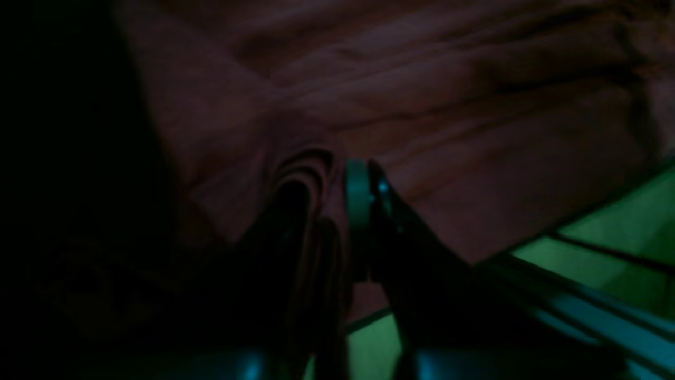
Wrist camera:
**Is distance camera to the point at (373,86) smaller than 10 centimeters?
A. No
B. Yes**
A

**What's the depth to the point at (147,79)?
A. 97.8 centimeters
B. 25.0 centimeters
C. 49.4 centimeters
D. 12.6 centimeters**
D

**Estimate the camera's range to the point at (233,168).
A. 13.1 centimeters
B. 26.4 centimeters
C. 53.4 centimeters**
A

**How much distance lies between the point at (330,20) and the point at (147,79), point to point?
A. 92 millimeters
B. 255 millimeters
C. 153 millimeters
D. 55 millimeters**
A

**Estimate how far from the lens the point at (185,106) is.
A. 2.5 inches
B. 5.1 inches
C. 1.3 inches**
B

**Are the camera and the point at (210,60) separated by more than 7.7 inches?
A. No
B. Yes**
A

